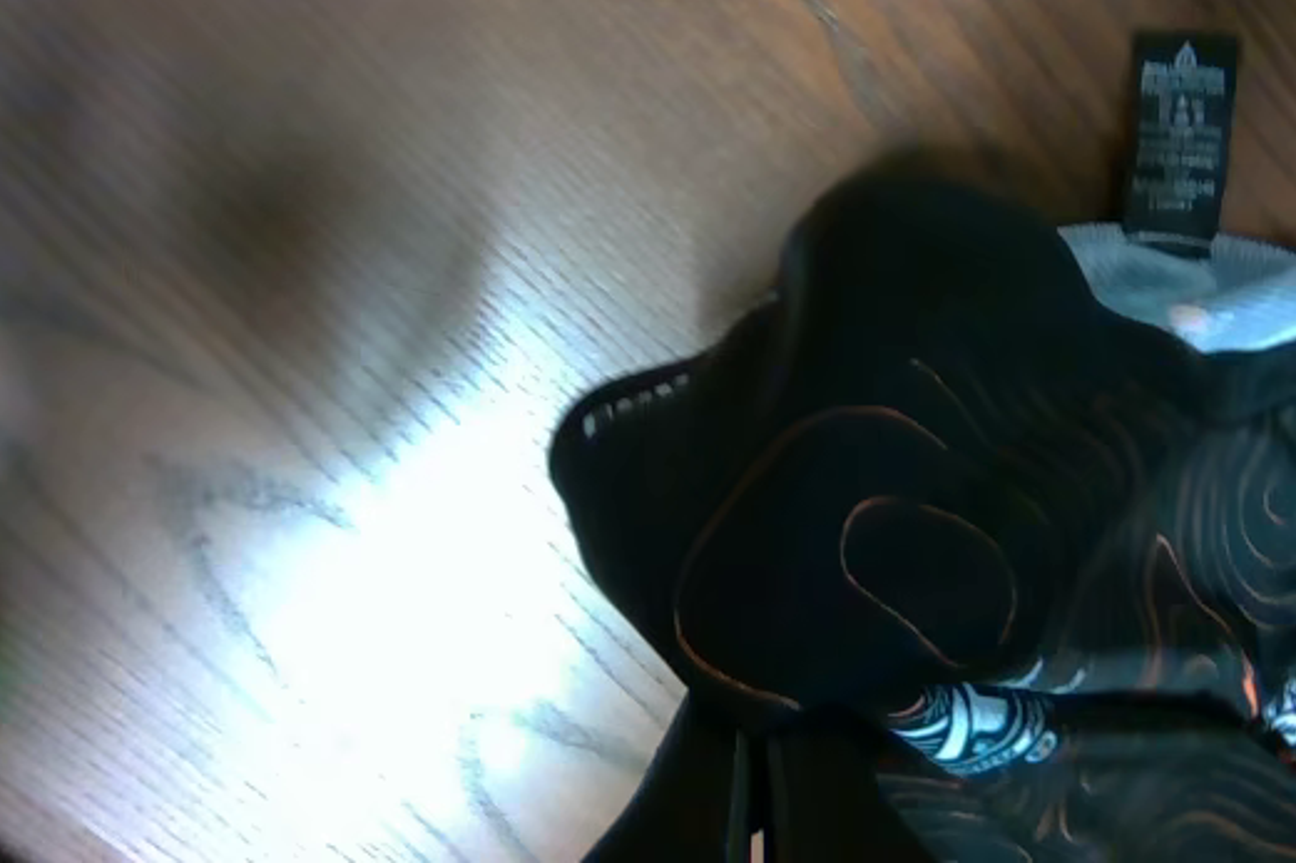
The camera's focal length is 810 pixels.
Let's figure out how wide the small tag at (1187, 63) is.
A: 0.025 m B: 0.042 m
A: 0.025 m

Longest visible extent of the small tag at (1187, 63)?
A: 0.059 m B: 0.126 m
A: 0.059 m

